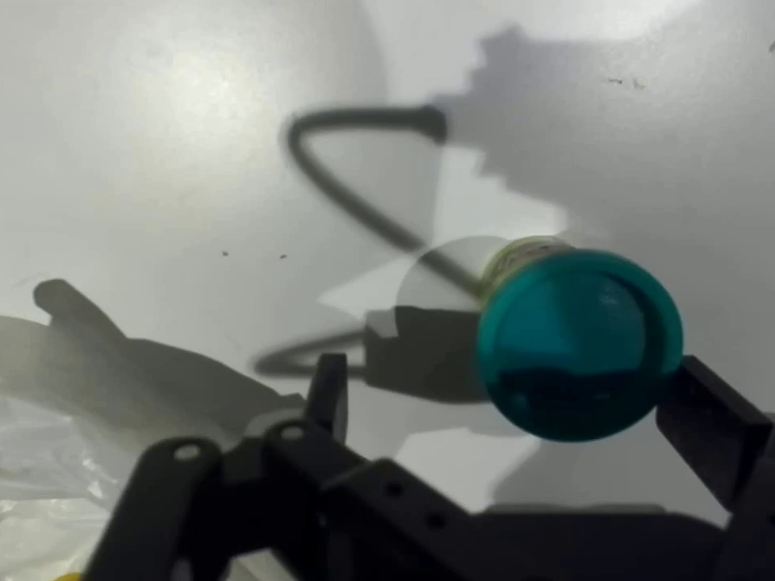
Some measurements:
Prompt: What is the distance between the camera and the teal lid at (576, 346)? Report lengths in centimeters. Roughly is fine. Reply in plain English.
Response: The camera is separated from the teal lid at (576, 346) by 15cm.

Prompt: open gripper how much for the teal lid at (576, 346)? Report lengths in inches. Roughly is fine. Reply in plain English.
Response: The physical width of the teal lid at (576, 346) comes out to 2in.

